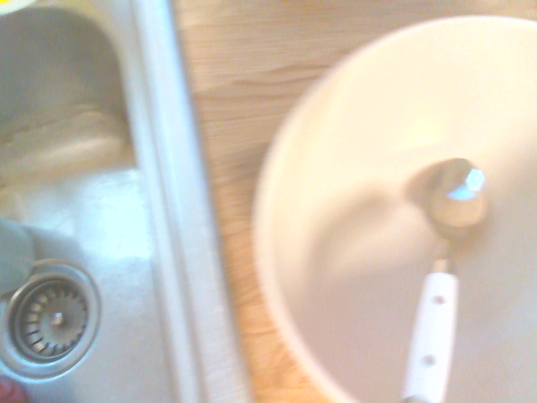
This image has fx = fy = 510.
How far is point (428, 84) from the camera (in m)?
0.267
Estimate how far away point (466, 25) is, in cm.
24.3
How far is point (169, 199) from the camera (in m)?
0.320
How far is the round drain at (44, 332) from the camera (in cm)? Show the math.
Actual size: about 11.1 cm
Edge pixels: (26, 374), (74, 268)
Size in the image = sqrt((74 - 26)^2 + (374 - 268)^2) = 116 px
Depth = focal length * actual size / size in the image = 510 * 11.1 / 116 = 48.8 cm
